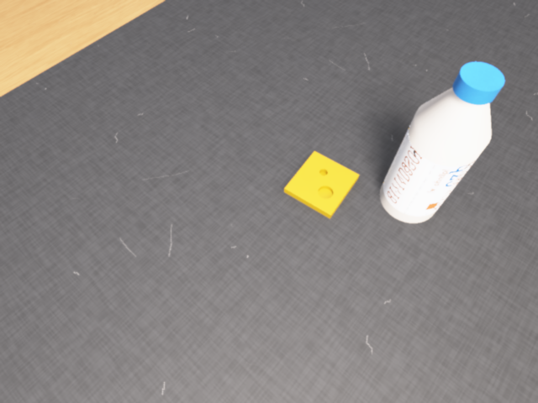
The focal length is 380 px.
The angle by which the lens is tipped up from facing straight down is 31 degrees.
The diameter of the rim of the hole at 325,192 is 1.6 cm.
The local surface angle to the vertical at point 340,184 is 90 degrees.
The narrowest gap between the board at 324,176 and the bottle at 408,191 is 2.6 cm.
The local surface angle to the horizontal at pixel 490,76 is 0 degrees.
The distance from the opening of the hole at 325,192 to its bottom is 0.5 cm.
